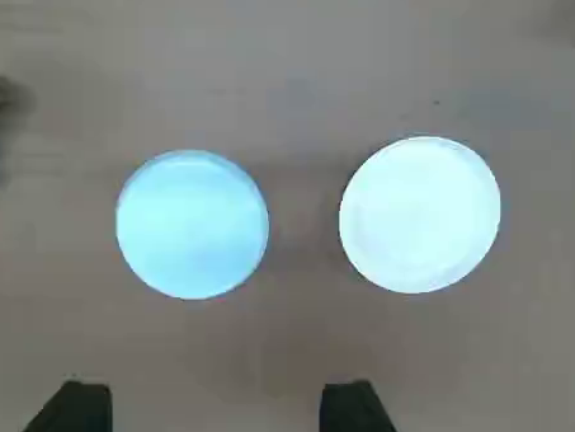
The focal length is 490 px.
- Estimate the camera's range to the point at x=529, y=338. Roughly is fine.
- 64 centimeters.
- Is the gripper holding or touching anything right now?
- No, the gripper isn't holding or touching anything.
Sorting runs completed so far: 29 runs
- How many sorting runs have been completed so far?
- So far, 29 runs have been completed.
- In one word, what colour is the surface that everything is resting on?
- Brownish-grey
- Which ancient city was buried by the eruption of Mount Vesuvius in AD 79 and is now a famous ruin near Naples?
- Pompeii
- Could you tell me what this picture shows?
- Two round, pale plate-like discs, one light blue and one white, lie side by side on a plain brownish-grey surface, with two dark gripper fingertips at the bottom edge.
- What's the distance from my viewpoint to the blue plate at pixel x=192, y=222? Roughly is fine.
- 55 centimeters.
